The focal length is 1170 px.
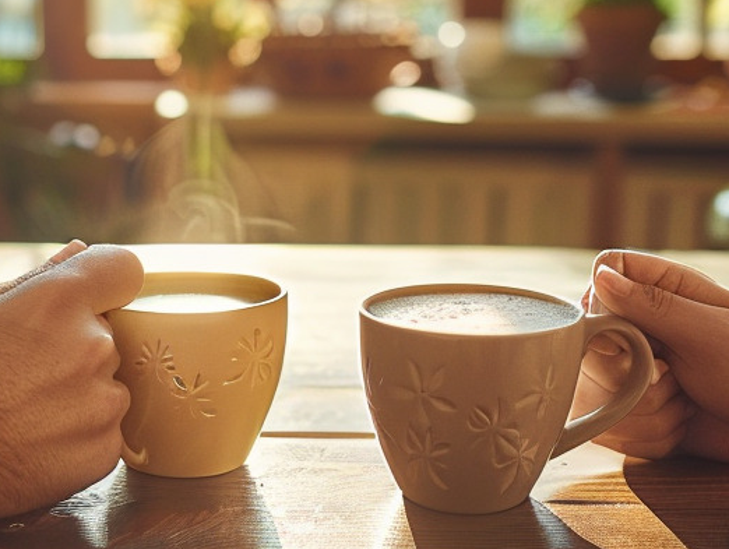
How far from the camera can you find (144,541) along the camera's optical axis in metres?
0.60

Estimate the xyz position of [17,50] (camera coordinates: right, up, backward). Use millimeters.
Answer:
(-858, 552, -2836)

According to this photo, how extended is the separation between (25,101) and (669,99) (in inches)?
57.2

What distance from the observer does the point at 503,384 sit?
1.98ft

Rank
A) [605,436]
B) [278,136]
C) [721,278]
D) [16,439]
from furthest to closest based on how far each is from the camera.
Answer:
[278,136] > [721,278] > [605,436] > [16,439]

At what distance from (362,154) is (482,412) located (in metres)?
2.01

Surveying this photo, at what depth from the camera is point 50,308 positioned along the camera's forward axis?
63 centimetres

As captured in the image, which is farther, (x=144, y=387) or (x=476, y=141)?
(x=476, y=141)

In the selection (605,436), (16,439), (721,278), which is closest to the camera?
(16,439)

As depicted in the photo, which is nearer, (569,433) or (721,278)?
(569,433)

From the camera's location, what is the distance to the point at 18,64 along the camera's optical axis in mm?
2634

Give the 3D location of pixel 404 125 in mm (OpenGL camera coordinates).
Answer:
(77, 303, -2418)

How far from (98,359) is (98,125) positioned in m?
2.12

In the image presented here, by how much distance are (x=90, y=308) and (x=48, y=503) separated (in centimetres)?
11

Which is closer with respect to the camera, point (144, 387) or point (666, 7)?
point (144, 387)

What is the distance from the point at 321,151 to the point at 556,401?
1949 millimetres

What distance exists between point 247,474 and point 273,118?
1.78 m

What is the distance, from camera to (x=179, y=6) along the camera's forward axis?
2.48 meters

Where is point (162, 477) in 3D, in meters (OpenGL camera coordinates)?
(-0.12, -0.12, -0.69)

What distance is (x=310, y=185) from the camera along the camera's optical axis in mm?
2560

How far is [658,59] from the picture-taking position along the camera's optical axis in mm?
2899

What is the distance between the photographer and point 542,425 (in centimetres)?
63

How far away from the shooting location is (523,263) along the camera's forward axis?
4.14 ft
